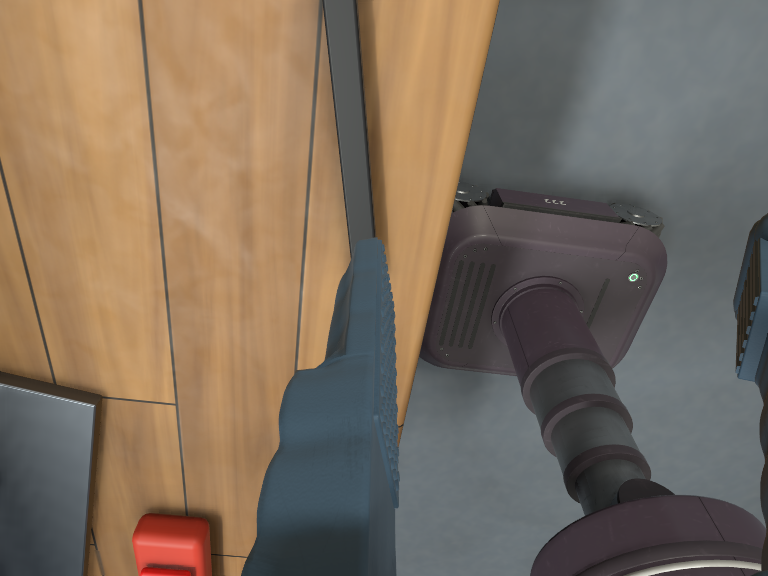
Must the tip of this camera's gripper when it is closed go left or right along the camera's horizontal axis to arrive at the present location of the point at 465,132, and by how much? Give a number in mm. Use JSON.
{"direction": "right", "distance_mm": 49}

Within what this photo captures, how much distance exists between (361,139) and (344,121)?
0.047 ft

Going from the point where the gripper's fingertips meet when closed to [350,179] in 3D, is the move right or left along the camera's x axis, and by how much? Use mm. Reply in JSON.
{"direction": "left", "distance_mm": 23}

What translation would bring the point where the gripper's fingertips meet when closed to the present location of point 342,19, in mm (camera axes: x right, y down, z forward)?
(-25, -139, 78)

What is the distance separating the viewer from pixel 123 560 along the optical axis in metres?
0.58

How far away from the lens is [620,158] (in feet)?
3.80

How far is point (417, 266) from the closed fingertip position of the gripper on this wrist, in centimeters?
18.1

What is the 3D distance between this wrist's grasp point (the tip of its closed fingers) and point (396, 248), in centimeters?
17.3

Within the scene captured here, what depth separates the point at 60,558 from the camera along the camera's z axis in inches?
21.84

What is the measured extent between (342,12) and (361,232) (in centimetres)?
13.0

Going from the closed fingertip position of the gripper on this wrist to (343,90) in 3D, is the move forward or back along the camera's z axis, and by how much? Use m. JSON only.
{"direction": "forward", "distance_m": 0.098}

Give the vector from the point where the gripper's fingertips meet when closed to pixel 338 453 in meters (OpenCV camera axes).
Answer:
(-0.012, 0.038, -0.096)

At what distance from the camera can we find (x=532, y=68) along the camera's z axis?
3.477 ft

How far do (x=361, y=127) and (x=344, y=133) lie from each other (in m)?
0.01

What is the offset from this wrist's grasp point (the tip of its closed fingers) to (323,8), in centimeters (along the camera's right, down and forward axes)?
(-3.5, -14.4, 7.7)

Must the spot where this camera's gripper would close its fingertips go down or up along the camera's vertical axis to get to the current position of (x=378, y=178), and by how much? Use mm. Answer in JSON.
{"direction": "up", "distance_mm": 68}

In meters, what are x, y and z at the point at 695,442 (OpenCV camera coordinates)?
(0.966, 0.479, 1.633)

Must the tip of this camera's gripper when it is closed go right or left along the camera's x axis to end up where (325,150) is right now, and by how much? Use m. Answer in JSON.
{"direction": "left", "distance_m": 0.040}

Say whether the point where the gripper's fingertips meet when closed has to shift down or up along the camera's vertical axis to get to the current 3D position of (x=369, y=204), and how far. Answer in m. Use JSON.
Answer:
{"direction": "up", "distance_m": 0.049}

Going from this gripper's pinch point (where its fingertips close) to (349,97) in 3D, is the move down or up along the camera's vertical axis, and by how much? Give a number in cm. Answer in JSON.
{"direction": "up", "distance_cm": 10.5}
